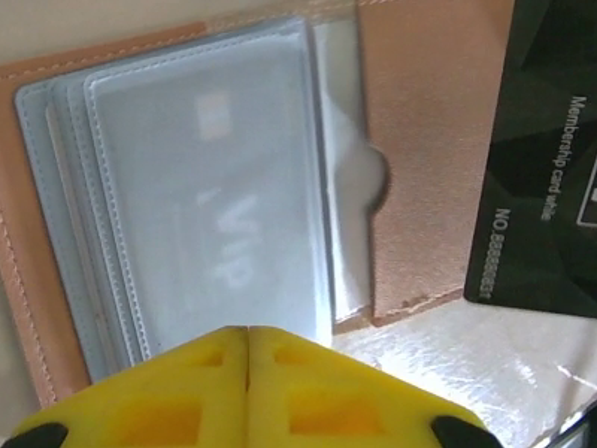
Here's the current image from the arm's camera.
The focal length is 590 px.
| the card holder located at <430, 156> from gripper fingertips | 100 millimetres. |
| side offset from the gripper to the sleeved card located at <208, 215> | Left by 9 millimetres. |
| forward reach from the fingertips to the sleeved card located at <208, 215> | 48 millimetres. |
